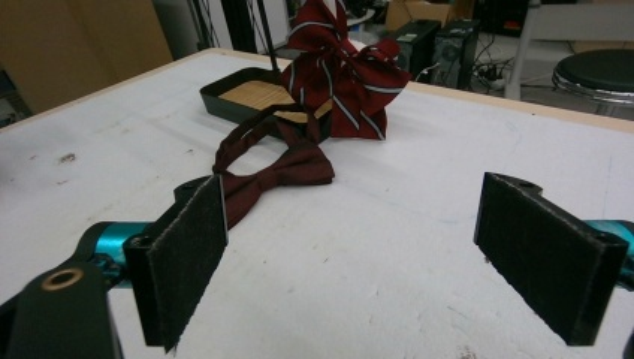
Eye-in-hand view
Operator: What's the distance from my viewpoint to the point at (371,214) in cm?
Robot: ~26.1 centimetres.
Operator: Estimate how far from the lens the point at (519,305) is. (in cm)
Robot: ~19.0 centimetres.
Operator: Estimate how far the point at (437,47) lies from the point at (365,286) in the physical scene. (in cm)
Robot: ~165.8 centimetres.
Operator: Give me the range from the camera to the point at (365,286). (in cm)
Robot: ~21.1 centimetres.
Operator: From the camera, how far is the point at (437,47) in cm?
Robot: ~159.5 centimetres.
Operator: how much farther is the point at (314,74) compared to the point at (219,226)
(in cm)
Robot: ~26.1 centimetres.
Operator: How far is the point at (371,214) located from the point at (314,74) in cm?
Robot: ~17.6 centimetres.
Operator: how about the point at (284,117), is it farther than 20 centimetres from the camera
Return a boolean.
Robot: True
